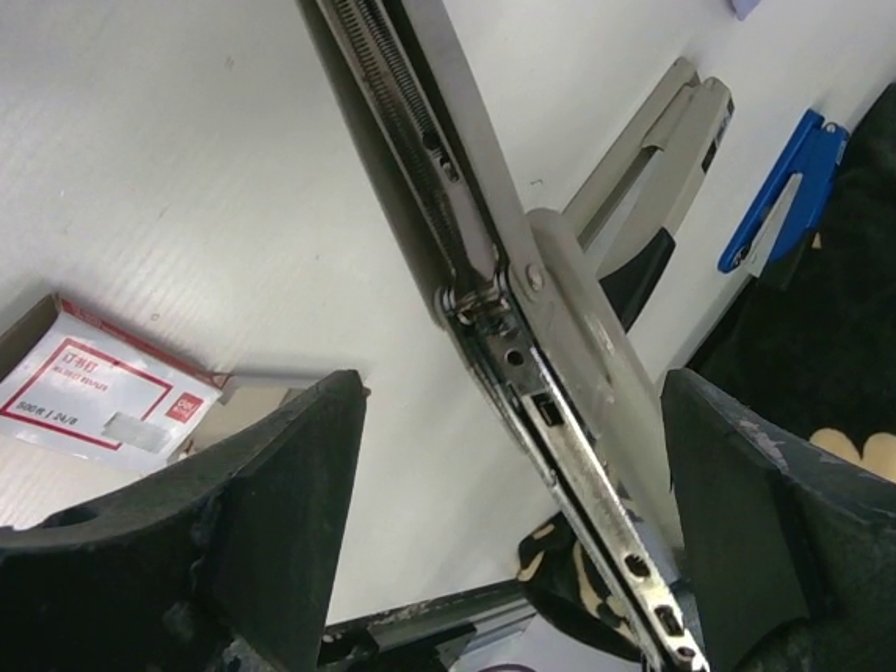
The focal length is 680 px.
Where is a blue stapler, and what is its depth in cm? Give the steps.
Position in the image: (784, 213)
Edges: (749, 273), (837, 124)
Span in the image = sqrt((837 - 749)^2 + (273 - 124)^2) = 173 px
Physical span ≈ 13.7 cm
Depth = focal length * physical span / span in the image = 680 * 13.7 / 173 = 53.8 cm
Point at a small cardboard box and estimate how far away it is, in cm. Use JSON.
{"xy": [72, 386], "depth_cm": 19.6}
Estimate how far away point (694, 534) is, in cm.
12.0
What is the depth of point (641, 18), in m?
0.315
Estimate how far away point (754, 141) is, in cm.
49.6
